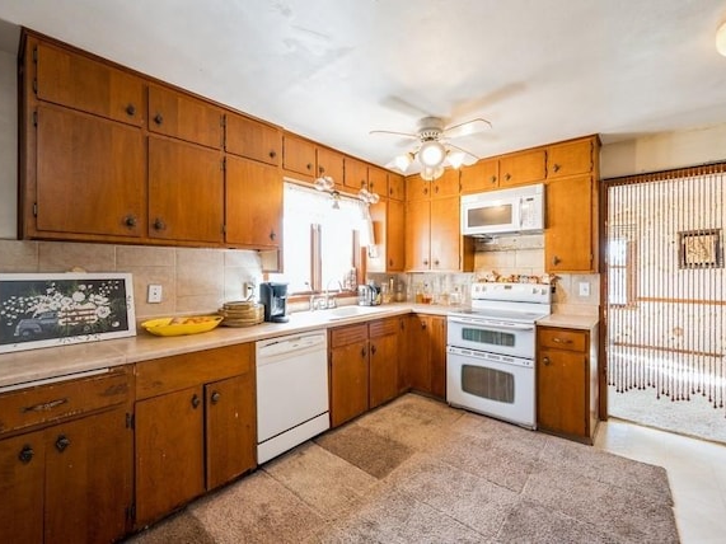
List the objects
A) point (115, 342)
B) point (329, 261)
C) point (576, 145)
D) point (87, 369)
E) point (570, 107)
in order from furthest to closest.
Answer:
point (329, 261) > point (576, 145) > point (570, 107) > point (115, 342) > point (87, 369)

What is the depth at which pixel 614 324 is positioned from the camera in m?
2.92

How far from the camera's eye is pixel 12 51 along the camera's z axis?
1768 mm

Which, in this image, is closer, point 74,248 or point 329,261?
point 74,248

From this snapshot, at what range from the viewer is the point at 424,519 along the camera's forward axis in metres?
1.78

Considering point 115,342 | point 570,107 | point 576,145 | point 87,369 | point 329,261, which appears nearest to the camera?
point 87,369

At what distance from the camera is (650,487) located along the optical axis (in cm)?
200

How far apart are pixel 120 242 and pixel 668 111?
3703 mm

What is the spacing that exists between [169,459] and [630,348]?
360 centimetres

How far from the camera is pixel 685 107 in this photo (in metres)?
2.23

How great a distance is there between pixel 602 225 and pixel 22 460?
402 cm

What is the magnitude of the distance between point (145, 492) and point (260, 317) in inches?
46.3

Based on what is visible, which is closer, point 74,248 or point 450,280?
point 74,248

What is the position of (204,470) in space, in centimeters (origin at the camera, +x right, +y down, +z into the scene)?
(-91, 114, 192)

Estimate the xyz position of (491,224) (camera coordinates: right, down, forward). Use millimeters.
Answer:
(1288, -479, 3271)

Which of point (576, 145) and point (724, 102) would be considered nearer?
point (724, 102)

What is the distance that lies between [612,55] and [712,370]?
8.89 feet

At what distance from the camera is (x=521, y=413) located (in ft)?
9.04

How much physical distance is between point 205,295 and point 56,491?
4.32 feet

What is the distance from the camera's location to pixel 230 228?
7.82 feet

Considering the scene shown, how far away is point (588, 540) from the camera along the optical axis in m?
1.61

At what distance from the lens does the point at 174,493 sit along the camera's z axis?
1.80m

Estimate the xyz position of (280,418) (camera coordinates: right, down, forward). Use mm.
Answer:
(-574, 1022, 2313)
